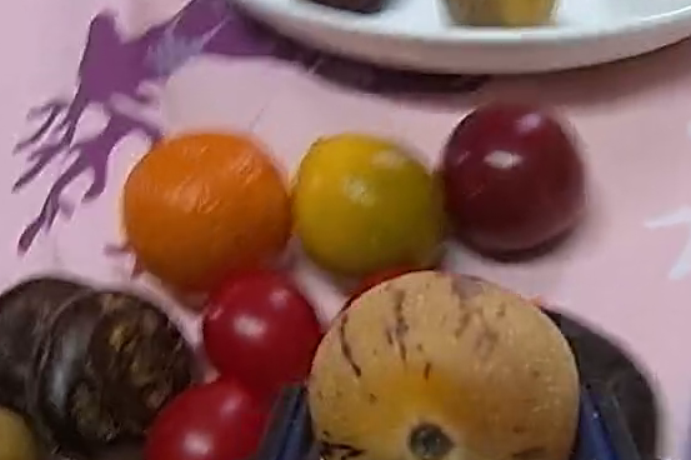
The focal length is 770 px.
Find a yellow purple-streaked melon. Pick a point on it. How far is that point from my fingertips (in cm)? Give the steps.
Where the fingertips would meet: pixel (458, 421), depth ≈ 12.9 cm
Yellow purple-streaked melon: pixel (446, 404), depth ≈ 10.2 cm
Ahead = object depth - fingertip depth = 10.2 - 12.9 = -2.7 cm
Right of the fingertips ≈ -0.2 cm
Down from the fingertips ≈ -1.0 cm
Total distance = √(ahead² + right² + down²) = √((-2.7)² + (-0.2)² + (-1.0)²) = 2.9 cm
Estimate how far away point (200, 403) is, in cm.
15.4
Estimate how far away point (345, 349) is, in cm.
10.8
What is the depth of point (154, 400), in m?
0.16
